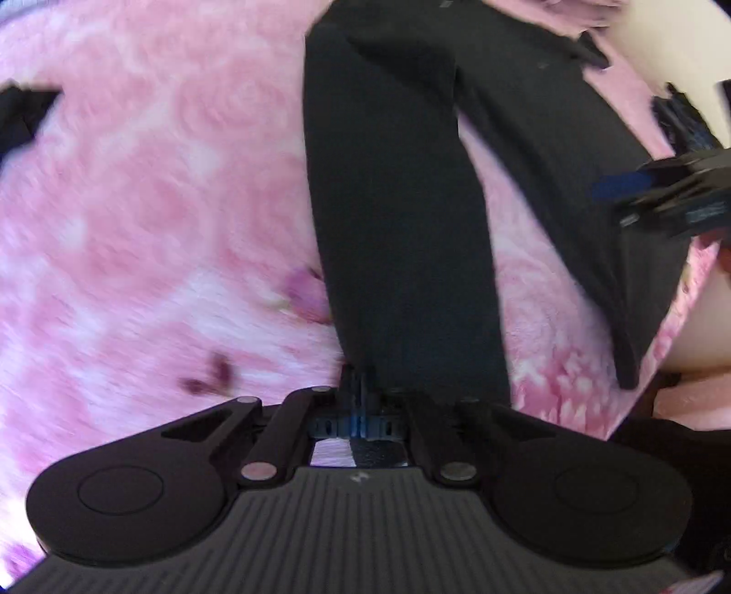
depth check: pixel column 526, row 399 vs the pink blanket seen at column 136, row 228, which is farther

I'd go with pixel column 526, row 399.

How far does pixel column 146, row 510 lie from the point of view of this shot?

Somewhere near 45 mm.

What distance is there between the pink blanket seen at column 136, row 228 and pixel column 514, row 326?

They're about 252 mm apart.

